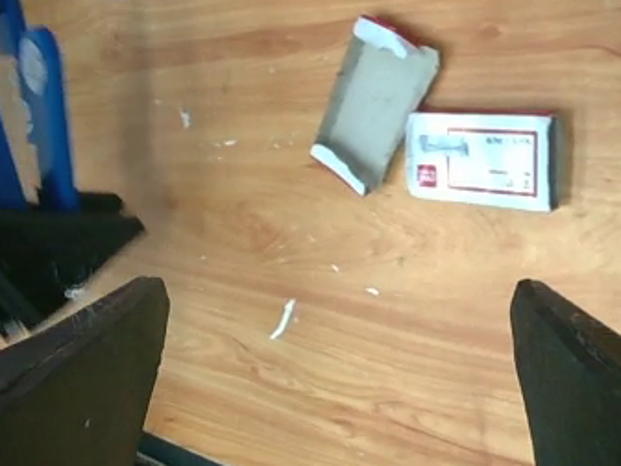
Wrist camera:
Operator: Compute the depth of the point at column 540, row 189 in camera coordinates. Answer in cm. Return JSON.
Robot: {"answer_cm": 28.1}
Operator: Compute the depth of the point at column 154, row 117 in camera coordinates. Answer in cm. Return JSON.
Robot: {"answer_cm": 46.8}
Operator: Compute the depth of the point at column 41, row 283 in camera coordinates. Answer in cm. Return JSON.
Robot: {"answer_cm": 42.0}
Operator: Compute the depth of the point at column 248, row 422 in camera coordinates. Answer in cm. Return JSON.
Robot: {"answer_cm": 45.6}
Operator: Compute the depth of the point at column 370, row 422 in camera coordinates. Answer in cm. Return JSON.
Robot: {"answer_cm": 38.5}
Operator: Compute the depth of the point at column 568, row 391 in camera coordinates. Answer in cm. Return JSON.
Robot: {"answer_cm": 10.8}
